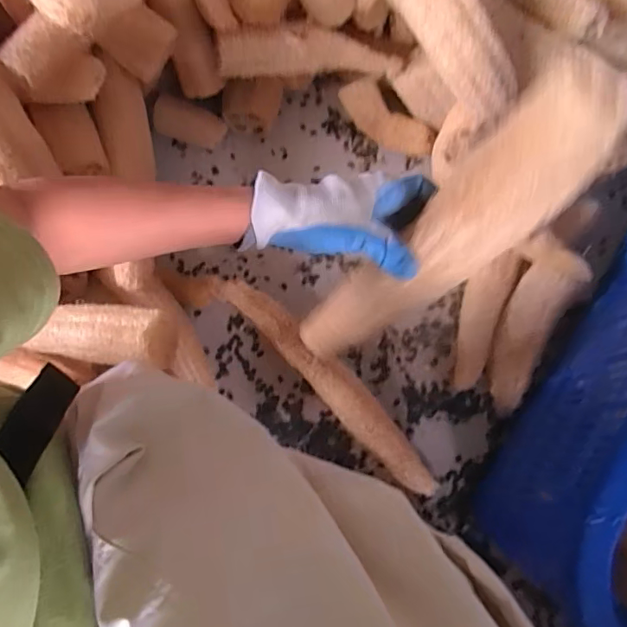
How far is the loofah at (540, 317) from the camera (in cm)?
72.2
